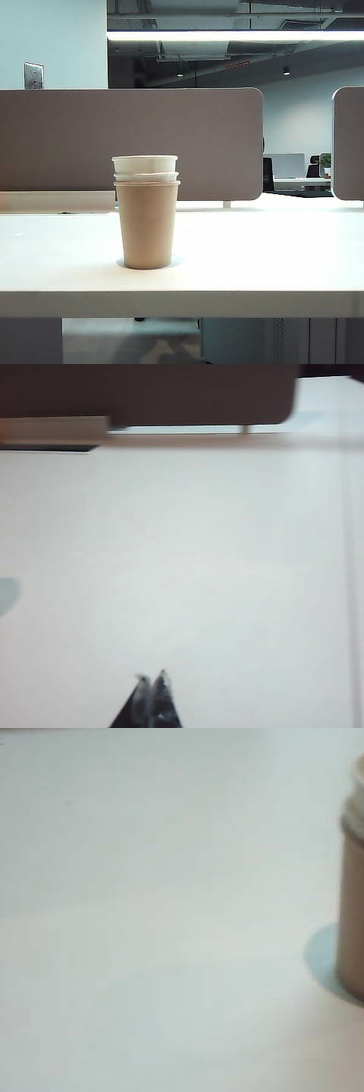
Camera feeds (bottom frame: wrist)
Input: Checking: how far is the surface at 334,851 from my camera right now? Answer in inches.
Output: 16.9
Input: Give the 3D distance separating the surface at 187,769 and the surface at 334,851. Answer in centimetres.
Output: 20.4
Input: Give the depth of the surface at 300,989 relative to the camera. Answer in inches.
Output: 11.8
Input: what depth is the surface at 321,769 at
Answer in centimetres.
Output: 57.3
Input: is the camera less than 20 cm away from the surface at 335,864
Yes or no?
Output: No
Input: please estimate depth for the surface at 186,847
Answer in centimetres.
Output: 43.2
